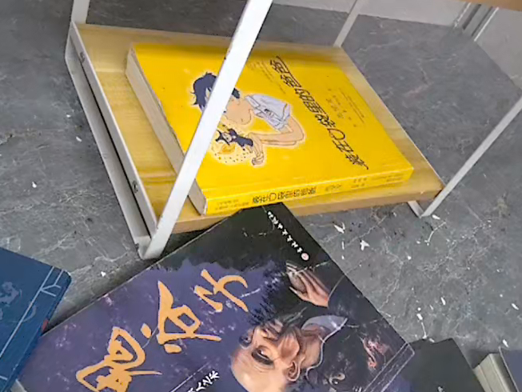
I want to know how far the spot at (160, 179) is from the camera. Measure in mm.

362 mm.

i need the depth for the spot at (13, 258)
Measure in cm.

29.7 cm.

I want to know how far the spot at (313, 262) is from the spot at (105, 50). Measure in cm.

22.6 cm.

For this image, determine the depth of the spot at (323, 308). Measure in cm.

35.2 cm.

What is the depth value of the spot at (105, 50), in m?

0.432 m.

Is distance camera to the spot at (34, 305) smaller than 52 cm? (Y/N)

Y.

